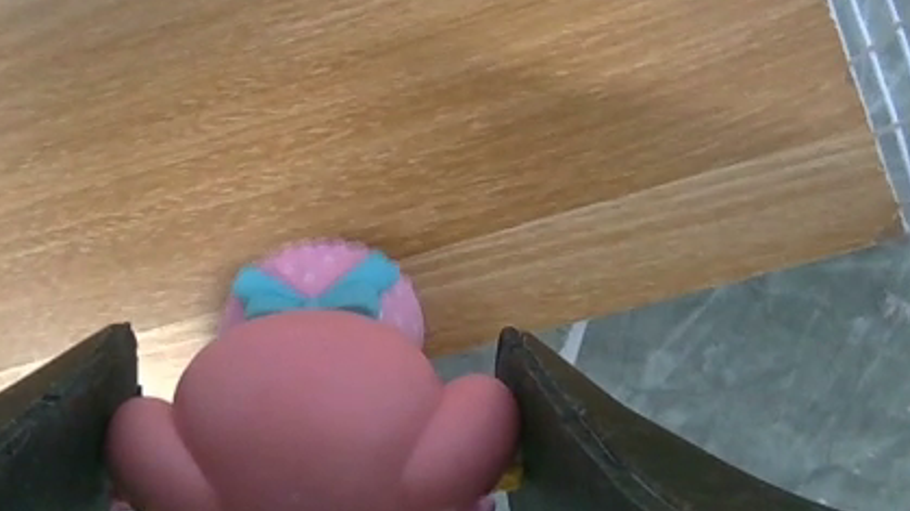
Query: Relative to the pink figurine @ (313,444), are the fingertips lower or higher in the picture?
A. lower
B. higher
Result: B
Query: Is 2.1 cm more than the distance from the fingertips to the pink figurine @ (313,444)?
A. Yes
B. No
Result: B
